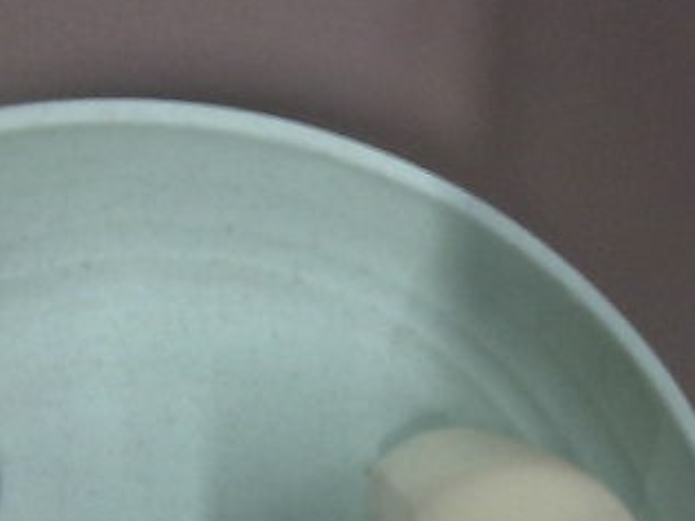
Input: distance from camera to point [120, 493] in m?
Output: 0.172
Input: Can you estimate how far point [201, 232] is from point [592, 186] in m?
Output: 0.068
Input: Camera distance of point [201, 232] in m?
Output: 0.166
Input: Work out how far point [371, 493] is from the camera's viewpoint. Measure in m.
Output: 0.172
